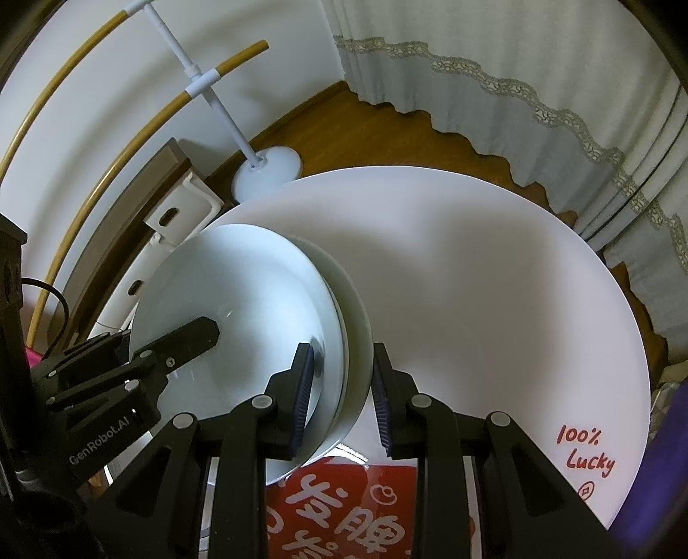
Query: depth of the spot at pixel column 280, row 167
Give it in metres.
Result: 1.14 metres
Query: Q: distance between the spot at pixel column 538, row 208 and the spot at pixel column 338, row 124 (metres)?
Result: 1.34 metres
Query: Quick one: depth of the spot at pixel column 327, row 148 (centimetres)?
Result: 120 centimetres
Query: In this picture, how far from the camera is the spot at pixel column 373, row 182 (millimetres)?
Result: 217 millimetres
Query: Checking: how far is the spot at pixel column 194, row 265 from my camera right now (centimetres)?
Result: 13 centimetres
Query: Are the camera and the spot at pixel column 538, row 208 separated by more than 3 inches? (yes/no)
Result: yes
